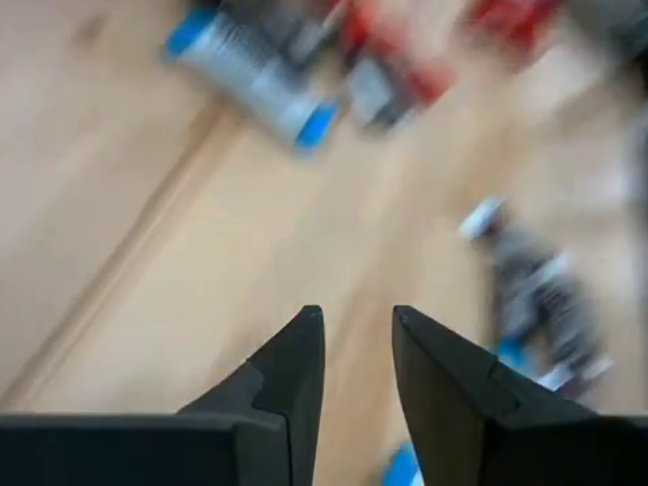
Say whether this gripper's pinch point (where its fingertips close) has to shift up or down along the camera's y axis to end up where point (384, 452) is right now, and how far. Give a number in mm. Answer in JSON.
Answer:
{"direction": "down", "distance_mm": 76}

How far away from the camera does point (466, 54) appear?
14.31 inches

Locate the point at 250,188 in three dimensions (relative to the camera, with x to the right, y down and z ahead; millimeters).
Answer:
(-36, -26, 212)

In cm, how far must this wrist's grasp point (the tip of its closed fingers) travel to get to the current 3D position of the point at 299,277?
10.1

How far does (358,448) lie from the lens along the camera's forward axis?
0.630 ft

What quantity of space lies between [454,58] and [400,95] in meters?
0.093

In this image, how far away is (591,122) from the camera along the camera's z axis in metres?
0.444

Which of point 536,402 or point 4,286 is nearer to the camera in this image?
point 536,402

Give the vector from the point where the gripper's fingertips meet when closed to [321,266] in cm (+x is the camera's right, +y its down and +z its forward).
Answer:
(-1.0, -0.8, 10.7)

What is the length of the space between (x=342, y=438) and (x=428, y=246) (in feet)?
0.399

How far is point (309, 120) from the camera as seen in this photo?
236 mm

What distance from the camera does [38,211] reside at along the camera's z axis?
0.529ft

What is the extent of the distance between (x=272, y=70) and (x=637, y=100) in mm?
521

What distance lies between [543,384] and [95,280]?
0.809 ft

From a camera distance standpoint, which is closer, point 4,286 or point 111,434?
point 111,434

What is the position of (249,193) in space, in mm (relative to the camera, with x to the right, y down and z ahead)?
(-36, -24, 211)

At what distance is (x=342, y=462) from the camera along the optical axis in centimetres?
18.6

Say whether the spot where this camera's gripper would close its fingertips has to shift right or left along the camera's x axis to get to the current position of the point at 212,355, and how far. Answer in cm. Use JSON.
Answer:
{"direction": "left", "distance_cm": 5.4}

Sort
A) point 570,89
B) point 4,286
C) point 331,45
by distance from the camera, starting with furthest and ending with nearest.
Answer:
point 570,89
point 331,45
point 4,286

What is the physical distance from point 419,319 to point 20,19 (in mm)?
207

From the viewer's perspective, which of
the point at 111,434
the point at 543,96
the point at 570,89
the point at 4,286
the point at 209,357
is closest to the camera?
the point at 111,434

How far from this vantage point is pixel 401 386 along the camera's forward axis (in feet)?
0.317

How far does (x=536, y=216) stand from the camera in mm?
330

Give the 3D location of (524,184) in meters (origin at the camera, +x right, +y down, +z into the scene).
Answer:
(0.154, -0.045, 0.338)

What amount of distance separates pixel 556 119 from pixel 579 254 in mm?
140

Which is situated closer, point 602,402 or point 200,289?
point 200,289

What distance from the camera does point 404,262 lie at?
24.6 centimetres
